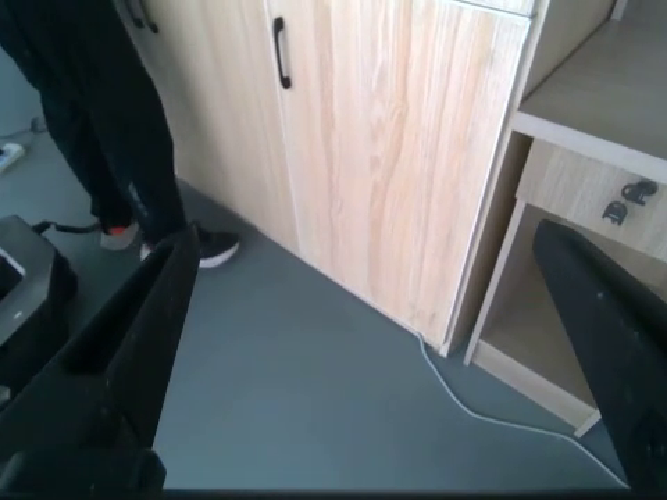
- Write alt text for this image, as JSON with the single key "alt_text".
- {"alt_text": "View past two black gripper fingers of wooden cabinets on a grey floor, with a person standing at the left"}
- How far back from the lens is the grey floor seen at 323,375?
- 109.4 centimeters.
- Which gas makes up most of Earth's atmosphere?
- Nitrogen
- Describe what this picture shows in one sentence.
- Two black gripper fingers frame a view of a smooth grey floor, with light wooden cabinets, an open shelf unit with a drawer, a pale cable and the legs of a person in dark trousers and sneakers.
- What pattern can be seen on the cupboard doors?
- Light wood grain
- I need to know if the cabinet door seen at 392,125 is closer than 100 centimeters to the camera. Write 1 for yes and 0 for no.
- 1
